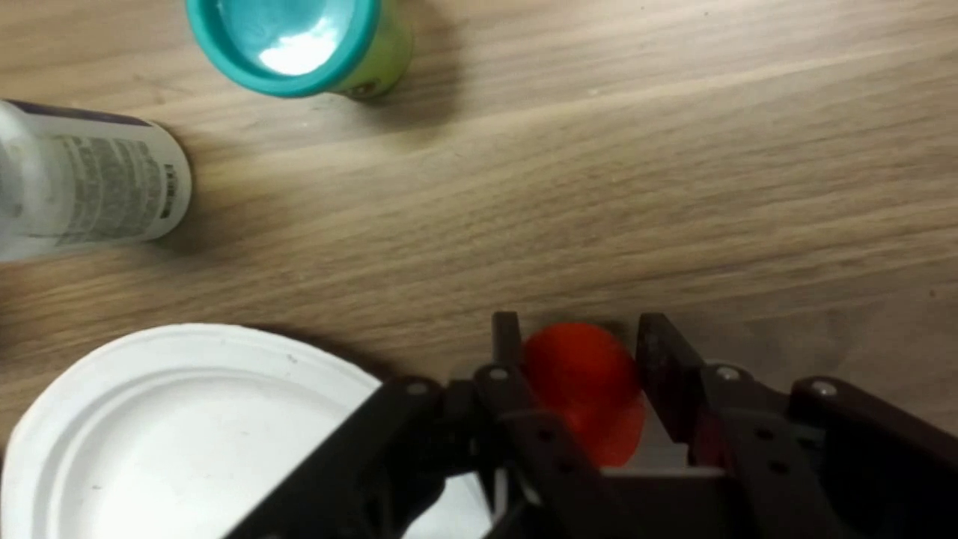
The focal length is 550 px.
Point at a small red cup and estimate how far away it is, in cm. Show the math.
Position in the image: (584, 374)
Edge pixels: (541, 328), (639, 439)
Size in the image = √((639 - 541)² + (439 - 328)²) = 148 px
Real size ≈ 4.3 cm
Distance from the camera = focal length · real size / size in the image = 550 · 4.3 / 148 = 16.0 cm
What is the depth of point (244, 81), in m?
0.141
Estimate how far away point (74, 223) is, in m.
0.162
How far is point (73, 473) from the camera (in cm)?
21.7
